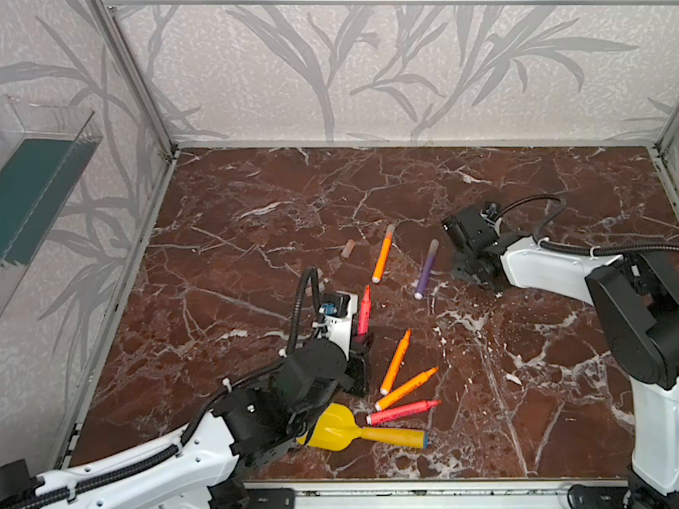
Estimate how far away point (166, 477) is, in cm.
50.8
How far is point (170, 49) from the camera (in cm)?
107.5
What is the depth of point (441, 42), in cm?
107.4
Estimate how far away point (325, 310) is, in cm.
68.8
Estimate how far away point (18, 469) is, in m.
0.454
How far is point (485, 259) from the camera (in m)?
0.760
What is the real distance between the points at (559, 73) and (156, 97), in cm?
89.1
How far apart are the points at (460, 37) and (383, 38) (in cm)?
15.8
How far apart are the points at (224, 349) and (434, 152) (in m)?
0.625
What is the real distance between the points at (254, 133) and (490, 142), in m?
0.569
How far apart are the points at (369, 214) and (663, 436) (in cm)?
67.0
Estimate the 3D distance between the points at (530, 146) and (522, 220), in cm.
21.7
